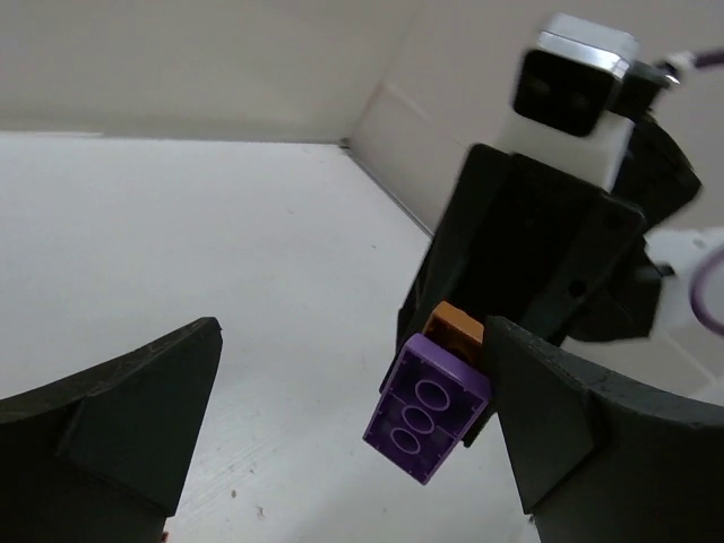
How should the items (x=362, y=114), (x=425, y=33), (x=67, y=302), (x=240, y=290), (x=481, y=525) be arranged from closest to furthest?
(x=67, y=302)
(x=481, y=525)
(x=240, y=290)
(x=425, y=33)
(x=362, y=114)

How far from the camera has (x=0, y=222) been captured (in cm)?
43.5

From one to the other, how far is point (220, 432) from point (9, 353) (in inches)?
7.14

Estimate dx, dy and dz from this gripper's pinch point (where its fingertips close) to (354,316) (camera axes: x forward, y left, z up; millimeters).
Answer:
(443, 8, -35)

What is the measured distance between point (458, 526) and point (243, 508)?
22.1 cm

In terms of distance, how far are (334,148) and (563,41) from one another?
788 millimetres

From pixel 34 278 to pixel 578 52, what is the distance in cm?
47.0

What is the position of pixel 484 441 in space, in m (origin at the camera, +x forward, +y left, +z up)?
(0.547, -0.148, -0.203)

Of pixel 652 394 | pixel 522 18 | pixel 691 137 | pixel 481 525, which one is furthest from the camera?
pixel 522 18

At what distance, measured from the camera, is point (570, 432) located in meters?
0.09

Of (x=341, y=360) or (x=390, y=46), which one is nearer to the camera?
(x=341, y=360)

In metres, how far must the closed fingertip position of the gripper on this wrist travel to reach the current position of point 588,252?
0.12

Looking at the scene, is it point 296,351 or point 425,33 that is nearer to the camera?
point 296,351

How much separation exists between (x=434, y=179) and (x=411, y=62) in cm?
23.9

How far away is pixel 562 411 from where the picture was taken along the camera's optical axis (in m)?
0.09

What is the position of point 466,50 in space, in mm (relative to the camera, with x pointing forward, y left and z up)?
(817, -188, 423)

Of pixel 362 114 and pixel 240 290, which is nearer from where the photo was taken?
pixel 240 290

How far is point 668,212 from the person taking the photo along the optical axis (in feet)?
0.86

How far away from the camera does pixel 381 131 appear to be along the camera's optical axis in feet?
3.19

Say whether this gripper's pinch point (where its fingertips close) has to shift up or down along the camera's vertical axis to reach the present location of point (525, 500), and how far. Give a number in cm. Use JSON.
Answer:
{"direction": "down", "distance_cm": 4.1}

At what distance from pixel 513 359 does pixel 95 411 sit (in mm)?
98

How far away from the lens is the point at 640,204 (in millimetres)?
259

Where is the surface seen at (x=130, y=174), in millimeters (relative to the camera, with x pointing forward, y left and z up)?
(573, 306, 135)

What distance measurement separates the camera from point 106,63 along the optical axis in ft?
1.85

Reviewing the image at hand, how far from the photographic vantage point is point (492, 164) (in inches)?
8.05

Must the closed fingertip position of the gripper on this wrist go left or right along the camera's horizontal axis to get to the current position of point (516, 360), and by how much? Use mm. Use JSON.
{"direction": "right", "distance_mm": 46}

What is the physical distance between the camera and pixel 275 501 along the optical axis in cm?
37.7
